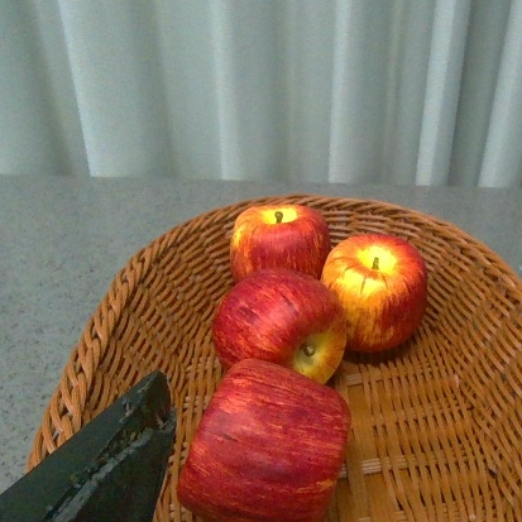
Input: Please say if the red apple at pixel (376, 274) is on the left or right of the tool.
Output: Right.
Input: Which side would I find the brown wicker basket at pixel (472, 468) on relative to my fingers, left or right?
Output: Right.
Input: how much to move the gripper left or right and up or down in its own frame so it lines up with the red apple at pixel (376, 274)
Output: 20 mm right, 78 mm down.
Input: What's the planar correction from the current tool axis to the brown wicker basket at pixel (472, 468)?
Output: 63 mm right, 141 mm down.
